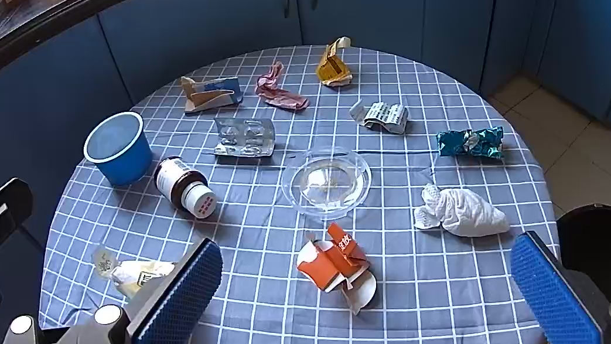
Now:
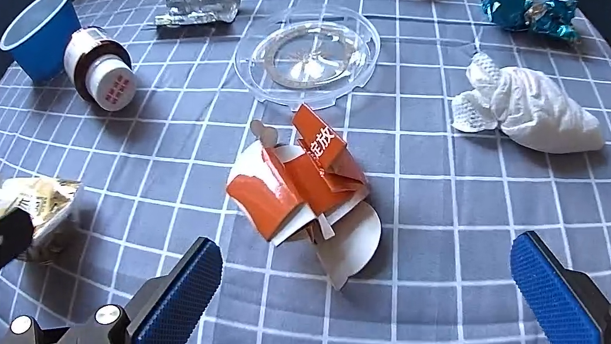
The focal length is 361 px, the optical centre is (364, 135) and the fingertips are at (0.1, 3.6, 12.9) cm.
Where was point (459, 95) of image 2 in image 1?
[418, 207]
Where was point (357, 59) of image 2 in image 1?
[357, 185]
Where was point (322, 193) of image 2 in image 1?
[346, 267]
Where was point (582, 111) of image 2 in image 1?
[493, 210]
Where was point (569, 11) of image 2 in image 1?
[497, 136]
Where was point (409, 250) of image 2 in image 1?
[392, 293]
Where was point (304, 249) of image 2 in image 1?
[338, 295]
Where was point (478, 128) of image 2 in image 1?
[428, 226]
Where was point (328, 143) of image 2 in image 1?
[348, 242]
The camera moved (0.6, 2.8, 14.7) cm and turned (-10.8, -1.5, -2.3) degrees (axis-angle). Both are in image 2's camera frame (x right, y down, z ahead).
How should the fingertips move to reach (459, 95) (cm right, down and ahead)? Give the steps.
Match in image 1: (418, 207)
Lens distortion: too large to triangulate
Estimated depth ≈ 18.5 cm
Right of the camera = (x - centre x) × depth / focal length = (459 - 364) × 18.5 / 361 = 4.9 cm
Down from the camera = (y - centre y) × depth / focal length = (95 - 135) × 18.5 / 361 = -2.0 cm
Offset = (right, down, depth) - fingertips = (4.9, -2.0, 18.5) - (0.1, 3.6, 12.9) = (4.8, -5.6, 5.6) cm
Is that point where the fingertips would close? no
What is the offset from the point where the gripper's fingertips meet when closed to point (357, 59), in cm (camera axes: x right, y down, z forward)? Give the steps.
Match in image 1: (357, 185)
Lens distortion: small
Without the rotation = (357, 185) rotated by (10.8, 1.5, 2.3) degrees = (366, 117)
Disparity in y = 117 - 59 = 58 px
Pixels from centre = 117 - 135 = -18 px
Depth = (focal length × move down - pixels from centre × move ahead) / disparity = (361 × 2.8 - (-18) × 14.7) / 58 = (1010.8 - (-264.6)) / 58 = 1275.4 / 58 = 22.0 cm
Right of the camera = (x - centre x) × depth / focal length = (357 - 364) × 22.0 / 361 = -0.4 cm
Down from the camera = (y - centre y) × depth / focal length = (59 - 135) × 22.0 / 361 = -4.6 cm
Offset = (right, down, depth) - fingertips = (-0.4, -4.6, 22.0) - (0.1, 3.6, 12.9) = (-0.5, -8.2, 9.1) cm
Is that point where the fingertips would close? no
